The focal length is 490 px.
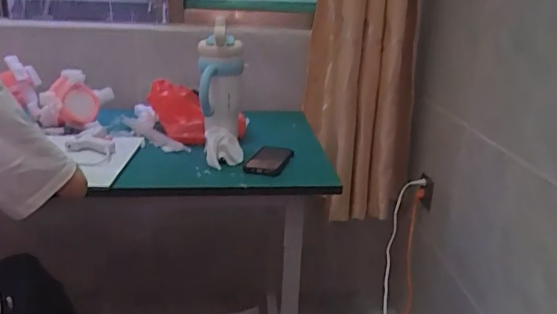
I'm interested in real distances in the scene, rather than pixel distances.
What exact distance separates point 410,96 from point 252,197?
0.797 metres

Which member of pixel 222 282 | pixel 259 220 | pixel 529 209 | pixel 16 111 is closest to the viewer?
pixel 16 111

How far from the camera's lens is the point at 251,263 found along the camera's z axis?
1.836 meters

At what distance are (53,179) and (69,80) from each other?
0.514m

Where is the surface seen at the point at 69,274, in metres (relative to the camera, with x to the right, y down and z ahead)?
(-0.736, 0.416, 1.741)

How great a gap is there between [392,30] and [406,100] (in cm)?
23.5

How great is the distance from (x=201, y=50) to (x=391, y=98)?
68.3cm

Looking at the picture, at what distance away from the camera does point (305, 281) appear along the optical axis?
2008mm

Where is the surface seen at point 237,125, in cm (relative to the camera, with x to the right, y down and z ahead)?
(-10.7, -8.2, 128.5)

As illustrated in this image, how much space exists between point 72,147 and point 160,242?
724 mm

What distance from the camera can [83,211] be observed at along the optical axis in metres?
1.556

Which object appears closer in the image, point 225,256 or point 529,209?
point 529,209

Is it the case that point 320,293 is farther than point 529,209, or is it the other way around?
point 320,293

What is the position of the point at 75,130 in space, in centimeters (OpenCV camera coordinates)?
(-51.6, -6.7, 125.5)

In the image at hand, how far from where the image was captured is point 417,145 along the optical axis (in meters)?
1.582

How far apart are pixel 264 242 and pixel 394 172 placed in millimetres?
523

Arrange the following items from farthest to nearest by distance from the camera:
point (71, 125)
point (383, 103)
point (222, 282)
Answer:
point (222, 282)
point (383, 103)
point (71, 125)

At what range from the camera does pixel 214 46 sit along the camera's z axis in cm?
106.9

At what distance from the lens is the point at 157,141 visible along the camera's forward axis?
1198 millimetres

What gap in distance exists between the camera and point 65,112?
1236mm

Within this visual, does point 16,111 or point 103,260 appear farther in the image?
point 103,260

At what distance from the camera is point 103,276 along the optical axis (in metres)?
1.779

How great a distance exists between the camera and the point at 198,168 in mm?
1077
